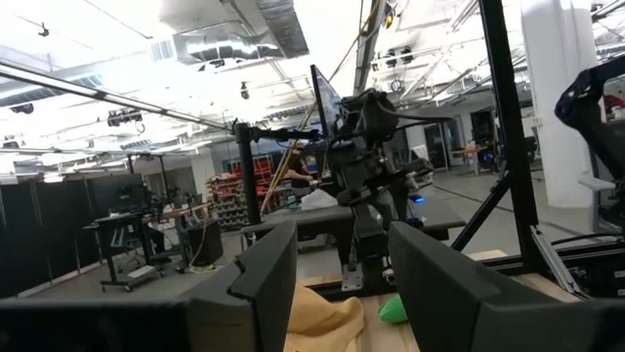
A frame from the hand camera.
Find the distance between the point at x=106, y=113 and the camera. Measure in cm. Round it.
492 cm

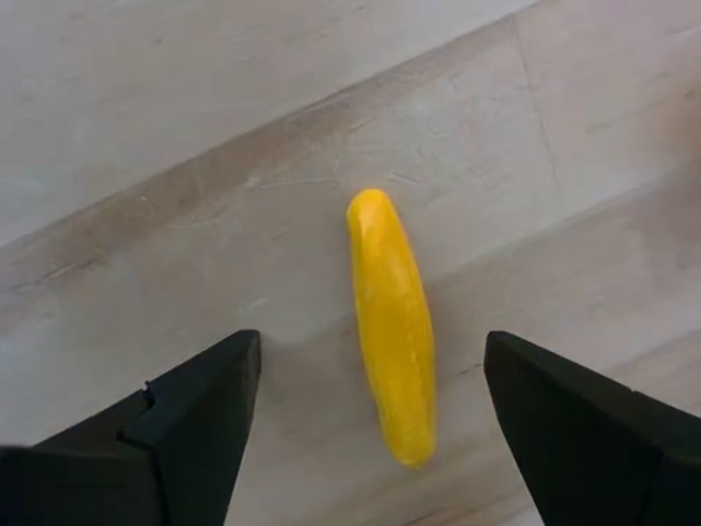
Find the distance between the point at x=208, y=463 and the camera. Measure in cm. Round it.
7 cm

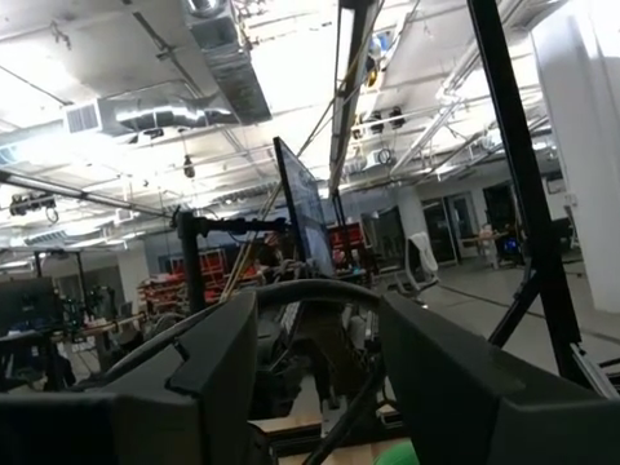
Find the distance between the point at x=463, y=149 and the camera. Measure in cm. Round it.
562 cm

